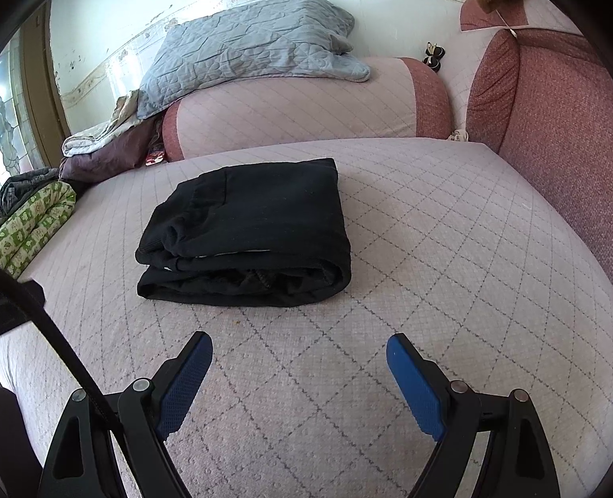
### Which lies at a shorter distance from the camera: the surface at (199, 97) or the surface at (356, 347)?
Going with the surface at (356, 347).

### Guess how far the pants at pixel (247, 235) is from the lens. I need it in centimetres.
I'd estimate 15.8 cm.

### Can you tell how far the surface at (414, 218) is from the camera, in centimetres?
Somewhere near 23.7 cm.

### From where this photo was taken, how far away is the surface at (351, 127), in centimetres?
Estimated at 51.3 cm.

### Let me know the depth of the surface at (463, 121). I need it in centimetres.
45.6 cm or so.

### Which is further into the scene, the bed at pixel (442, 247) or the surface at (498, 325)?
The bed at pixel (442, 247), by depth.

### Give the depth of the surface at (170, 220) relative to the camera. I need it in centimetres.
Looks like 19.3 cm.

